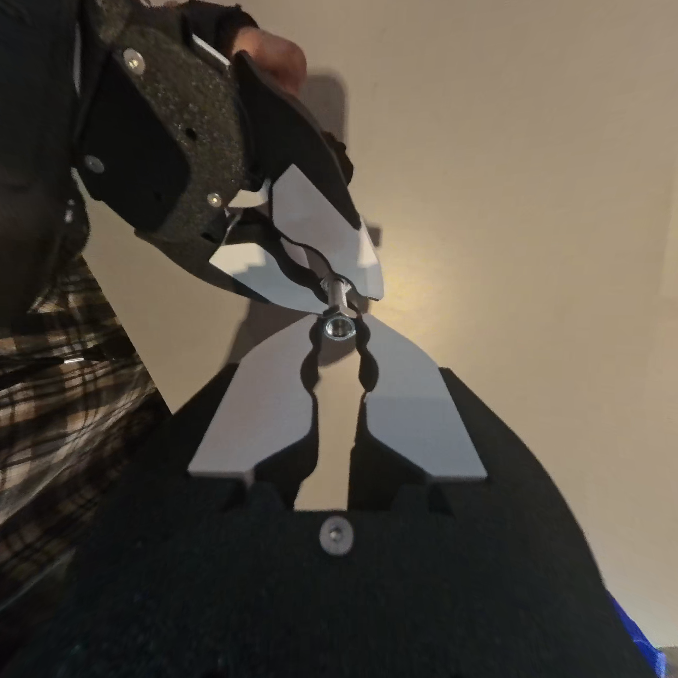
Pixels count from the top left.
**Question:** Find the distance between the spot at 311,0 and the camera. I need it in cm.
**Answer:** I'd estimate 19.3 centimeters.

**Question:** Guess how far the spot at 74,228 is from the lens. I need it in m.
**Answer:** The spot at 74,228 sits about 0.063 meters away.

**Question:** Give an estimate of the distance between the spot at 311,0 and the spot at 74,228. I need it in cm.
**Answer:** About 24.6 centimeters apart.

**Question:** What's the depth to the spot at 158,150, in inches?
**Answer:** I'd estimate 4.1 inches.

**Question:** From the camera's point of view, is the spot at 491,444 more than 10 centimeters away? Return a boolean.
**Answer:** False

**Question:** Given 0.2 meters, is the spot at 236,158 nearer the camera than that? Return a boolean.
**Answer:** True

